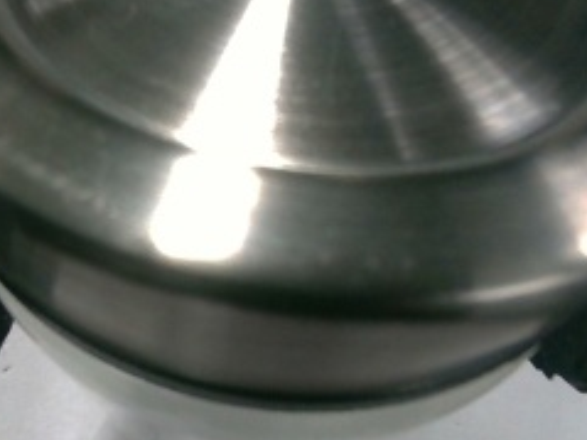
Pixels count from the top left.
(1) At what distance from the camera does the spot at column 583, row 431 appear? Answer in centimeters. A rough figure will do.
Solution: 19
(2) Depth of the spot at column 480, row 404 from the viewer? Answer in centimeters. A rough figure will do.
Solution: 19
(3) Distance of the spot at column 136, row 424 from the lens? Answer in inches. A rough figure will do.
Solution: 6
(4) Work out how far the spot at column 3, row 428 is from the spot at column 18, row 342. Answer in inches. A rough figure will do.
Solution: 1
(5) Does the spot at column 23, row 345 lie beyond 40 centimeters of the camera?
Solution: No.
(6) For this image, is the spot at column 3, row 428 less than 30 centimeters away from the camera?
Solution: Yes.
